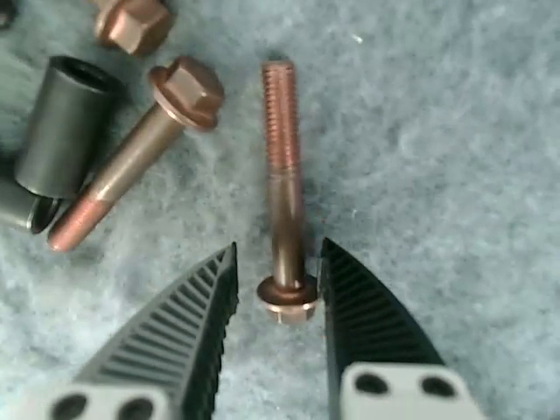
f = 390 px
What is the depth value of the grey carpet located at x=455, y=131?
0.121 m
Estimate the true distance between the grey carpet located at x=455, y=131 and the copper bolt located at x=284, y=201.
0.056 m
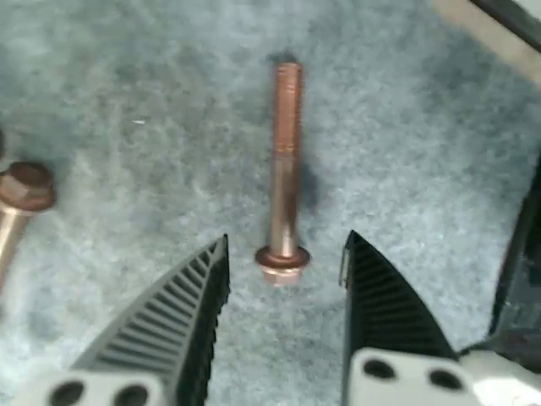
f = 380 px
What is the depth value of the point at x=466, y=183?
0.142 m
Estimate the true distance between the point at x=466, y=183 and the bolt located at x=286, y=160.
0.068 m
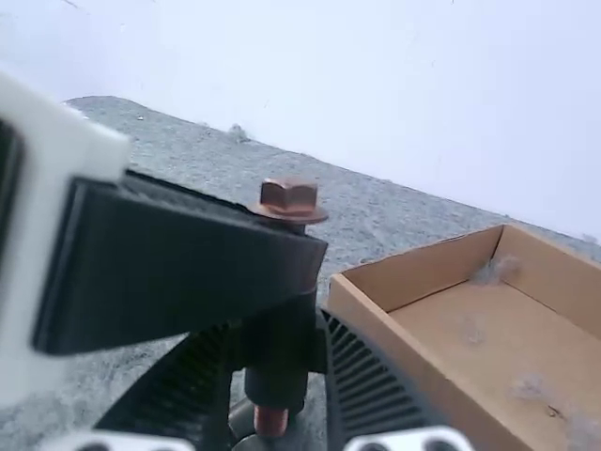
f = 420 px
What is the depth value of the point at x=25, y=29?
0.699 m
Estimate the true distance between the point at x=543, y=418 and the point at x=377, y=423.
0.162 m
